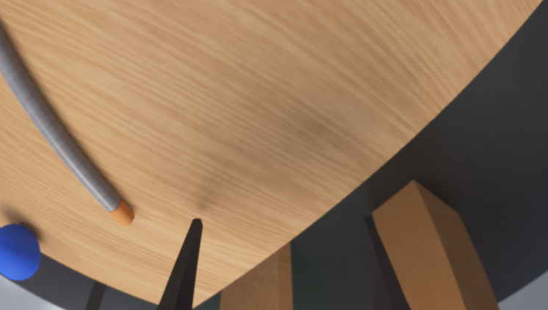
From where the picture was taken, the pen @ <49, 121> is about 10 cm away.
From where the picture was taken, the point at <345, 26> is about 8 cm away.
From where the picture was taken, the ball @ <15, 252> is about 14 cm away.
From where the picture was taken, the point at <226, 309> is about 148 cm away.
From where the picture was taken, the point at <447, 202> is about 130 cm away.
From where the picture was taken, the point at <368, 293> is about 195 cm away.
